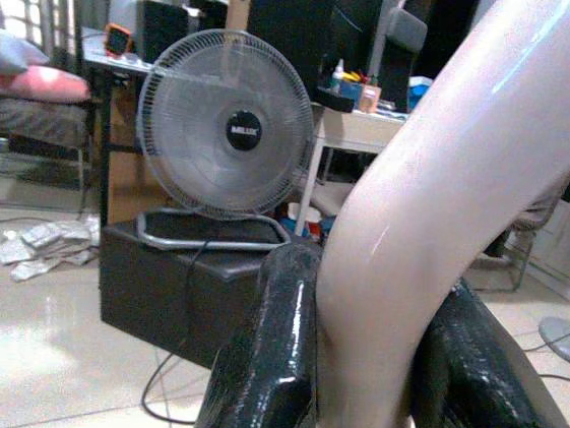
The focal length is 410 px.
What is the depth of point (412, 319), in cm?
6.5
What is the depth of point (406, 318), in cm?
6.5
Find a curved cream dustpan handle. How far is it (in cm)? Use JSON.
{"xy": [398, 249], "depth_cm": 6.2}
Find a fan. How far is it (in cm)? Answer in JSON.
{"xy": [227, 124], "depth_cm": 92.3}
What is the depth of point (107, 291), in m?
1.035
